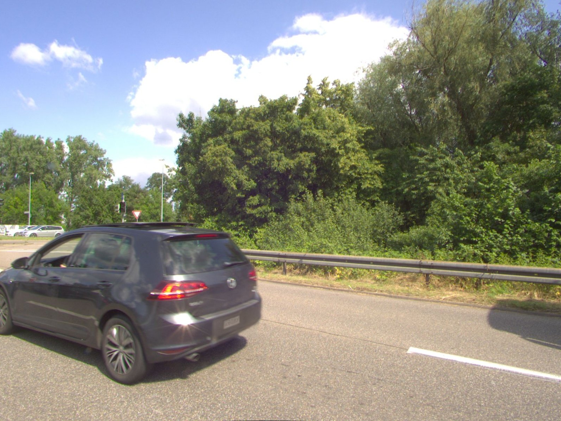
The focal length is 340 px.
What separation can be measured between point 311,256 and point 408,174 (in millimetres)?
15171

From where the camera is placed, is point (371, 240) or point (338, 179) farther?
point (338, 179)

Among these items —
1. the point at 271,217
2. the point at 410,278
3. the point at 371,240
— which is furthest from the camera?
the point at 271,217

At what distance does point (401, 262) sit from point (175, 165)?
40.5 meters

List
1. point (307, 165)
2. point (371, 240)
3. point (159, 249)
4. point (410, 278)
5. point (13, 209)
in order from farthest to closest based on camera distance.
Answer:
point (13, 209)
point (307, 165)
point (371, 240)
point (410, 278)
point (159, 249)

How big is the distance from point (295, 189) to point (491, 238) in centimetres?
1337

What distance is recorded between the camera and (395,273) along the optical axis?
9.30 meters

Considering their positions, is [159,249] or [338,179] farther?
[338,179]

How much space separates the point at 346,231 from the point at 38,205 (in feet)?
262

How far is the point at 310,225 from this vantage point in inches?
730

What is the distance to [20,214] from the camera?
74162mm

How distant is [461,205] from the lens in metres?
11.2

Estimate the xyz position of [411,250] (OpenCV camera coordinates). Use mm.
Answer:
(4522, 1334, 12128)

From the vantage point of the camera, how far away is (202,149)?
92.8 feet

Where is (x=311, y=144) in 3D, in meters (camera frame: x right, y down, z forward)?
(1.91, -3.94, 21.59)

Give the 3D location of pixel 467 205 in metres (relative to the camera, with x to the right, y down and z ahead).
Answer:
(6.11, -0.16, 11.54)

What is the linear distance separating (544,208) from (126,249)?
1168 cm

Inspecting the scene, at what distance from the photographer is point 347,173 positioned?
2343 centimetres

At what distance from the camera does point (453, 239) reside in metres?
11.2

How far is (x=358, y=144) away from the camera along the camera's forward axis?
23.4 m

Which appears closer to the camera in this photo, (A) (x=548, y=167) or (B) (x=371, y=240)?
(A) (x=548, y=167)

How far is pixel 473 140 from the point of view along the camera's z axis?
22.8 m

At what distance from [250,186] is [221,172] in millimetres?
5258
